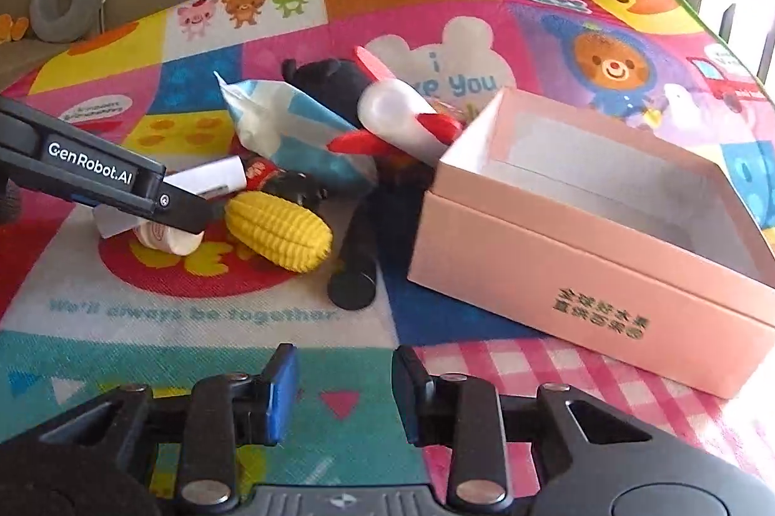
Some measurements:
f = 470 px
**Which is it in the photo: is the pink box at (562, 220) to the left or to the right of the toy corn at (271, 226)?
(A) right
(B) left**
A

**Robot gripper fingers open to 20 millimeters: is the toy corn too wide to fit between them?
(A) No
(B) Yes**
B

